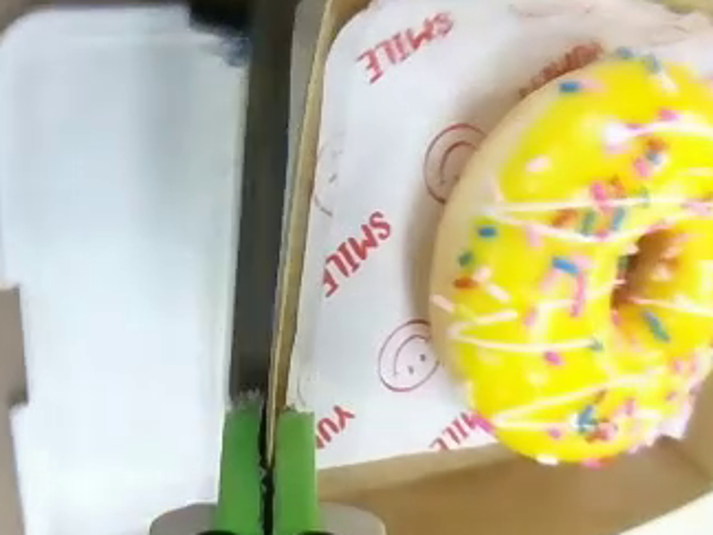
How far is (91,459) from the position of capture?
1.991 ft

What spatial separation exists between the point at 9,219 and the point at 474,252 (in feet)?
1.32

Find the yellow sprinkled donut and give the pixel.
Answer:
[606, 258]

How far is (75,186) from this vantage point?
1.675 feet

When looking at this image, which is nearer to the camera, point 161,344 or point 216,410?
point 161,344

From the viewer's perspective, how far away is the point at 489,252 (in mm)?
162

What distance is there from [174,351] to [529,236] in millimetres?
481

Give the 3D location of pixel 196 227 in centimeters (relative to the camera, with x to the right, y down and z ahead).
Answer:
(-11.4, -2.8, 56.8)

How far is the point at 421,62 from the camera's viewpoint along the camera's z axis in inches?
6.25

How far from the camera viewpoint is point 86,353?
22.32 inches

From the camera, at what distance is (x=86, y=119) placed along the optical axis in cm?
49.5

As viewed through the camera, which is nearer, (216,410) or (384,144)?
(384,144)

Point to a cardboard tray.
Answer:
(295,227)

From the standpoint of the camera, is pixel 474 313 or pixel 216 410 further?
pixel 216 410

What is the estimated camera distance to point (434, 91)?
0.534ft

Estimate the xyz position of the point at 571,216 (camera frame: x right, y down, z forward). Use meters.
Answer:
(0.044, -0.010, 0.158)

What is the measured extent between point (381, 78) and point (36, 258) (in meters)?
0.43

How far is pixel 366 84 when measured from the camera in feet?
0.51

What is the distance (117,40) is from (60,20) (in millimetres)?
41
